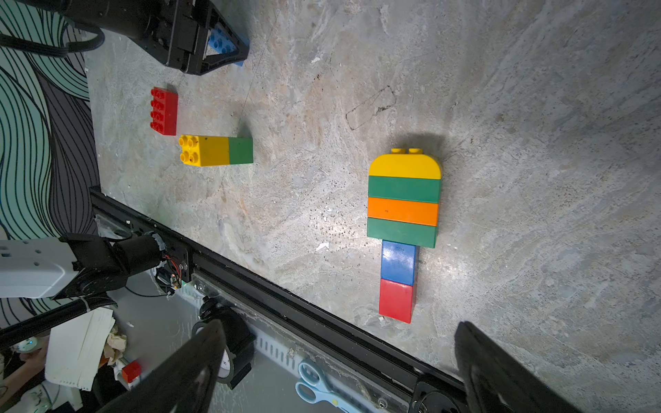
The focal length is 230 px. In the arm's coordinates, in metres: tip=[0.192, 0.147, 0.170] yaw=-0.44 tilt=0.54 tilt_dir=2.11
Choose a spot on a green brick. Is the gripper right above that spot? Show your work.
Green brick: pixel (414, 234)
Spot straight below the gripper: (403, 238)
Error right in the image ≈ 0.010 m
Error up in the image ≈ 0.005 m
Image right, in the arm's axes = (cos(yaw), sin(yaw)) = (cos(-0.44), sin(-0.44)) = (0.905, -0.426)
Image up, in the arm's axes = (-sin(yaw), cos(yaw)) = (0.426, 0.905)
Move = error right × image right + error up × image up = 0.010 × (0.905, -0.426) + 0.005 × (0.426, 0.905) = (0.011, 0.000) m
New position = tip + move = (0.192, 0.147) + (0.011, 0.000) = (0.203, 0.147) m
Length of the move = √(0.011² + 0.000²) = 0.011 m
Lined up (within 0.02 m)? 0.011 < 0.02, so yes
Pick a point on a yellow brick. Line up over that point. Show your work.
Yellow brick: pixel (205, 151)
Spot straight below the gripper: (403, 238)
Error right in the image ≈ -0.218 m
Error up in the image ≈ 0.075 m
Image right, in the arm's axes = (cos(yaw), sin(yaw)) = (cos(-0.44), sin(-0.44)) = (0.905, -0.426)
Image up, in the arm's axes = (-sin(yaw), cos(yaw)) = (0.426, 0.905)
Move = error right × image right + error up × image up = -0.218 × (0.905, -0.426) + 0.075 × (0.426, 0.905) = (-0.165, 0.161) m
New position = tip + move = (0.192, 0.147) + (-0.165, 0.161) = (0.027, 0.308) m
Length of the move = √((-0.165)² + 0.161²) = 0.231 m
Lined up to begin with (within 0.02 m)? 0.231 ≥ 0.02, so no
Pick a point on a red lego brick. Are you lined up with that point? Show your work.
Red lego brick: pixel (164, 104)
Spot straight below the gripper: (403, 238)
Error right in the image ≈ -0.379 m
Error up in the image ≈ 0.147 m
Image right, in the arm's axes = (cos(yaw), sin(yaw)) = (cos(-0.44), sin(-0.44)) = (0.905, -0.426)
Image up, in the arm's axes = (-sin(yaw), cos(yaw)) = (0.426, 0.905)
Move = error right × image right + error up × image up = -0.379 × (0.905, -0.426) + 0.147 × (0.426, 0.905) = (-0.280, 0.294) m
New position = tip + move = (0.192, 0.147) + (-0.280, 0.294) = (-0.088, 0.441) m
Length of the move = √((-0.280)² + 0.294²) = 0.406 m
Lined up (within 0.02 m)? 0.406 ≥ 0.02, so no
